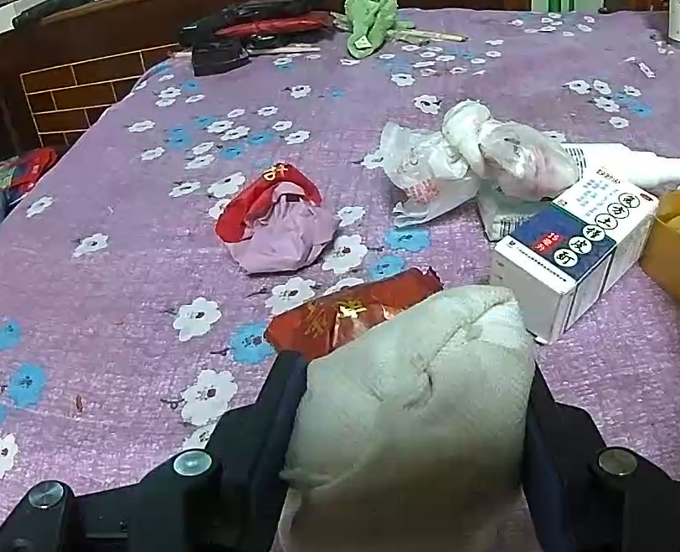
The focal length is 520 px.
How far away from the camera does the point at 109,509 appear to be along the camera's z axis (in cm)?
7.7

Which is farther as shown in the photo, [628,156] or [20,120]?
[20,120]

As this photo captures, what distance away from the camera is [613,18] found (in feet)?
2.032

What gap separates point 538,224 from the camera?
193mm

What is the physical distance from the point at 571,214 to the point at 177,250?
0.663 ft

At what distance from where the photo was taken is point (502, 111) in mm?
377

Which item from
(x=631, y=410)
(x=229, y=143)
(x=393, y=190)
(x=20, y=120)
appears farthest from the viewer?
(x=20, y=120)

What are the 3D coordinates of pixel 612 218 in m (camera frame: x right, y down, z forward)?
(0.111, -0.022, 0.189)

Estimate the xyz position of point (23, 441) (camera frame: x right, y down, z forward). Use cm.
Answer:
(-13.5, 7.2, 18.1)

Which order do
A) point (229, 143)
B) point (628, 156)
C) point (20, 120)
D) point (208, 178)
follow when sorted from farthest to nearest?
1. point (20, 120)
2. point (229, 143)
3. point (208, 178)
4. point (628, 156)

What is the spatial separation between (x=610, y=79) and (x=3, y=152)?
4.346ft

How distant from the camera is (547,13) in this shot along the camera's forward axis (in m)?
0.655

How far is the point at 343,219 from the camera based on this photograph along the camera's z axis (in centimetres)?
28.1

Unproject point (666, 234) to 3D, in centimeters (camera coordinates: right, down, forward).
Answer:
(14.4, -1.6, 19.5)

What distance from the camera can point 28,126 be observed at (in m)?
1.080

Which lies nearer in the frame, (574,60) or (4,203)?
(574,60)

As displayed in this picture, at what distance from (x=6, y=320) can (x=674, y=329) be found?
33.2 cm

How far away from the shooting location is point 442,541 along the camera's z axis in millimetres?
92

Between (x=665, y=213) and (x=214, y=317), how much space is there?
8.81 inches

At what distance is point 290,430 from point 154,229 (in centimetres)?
23.0

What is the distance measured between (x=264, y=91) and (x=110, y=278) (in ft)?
0.923

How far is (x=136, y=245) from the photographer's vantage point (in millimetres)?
286

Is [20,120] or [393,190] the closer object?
[393,190]
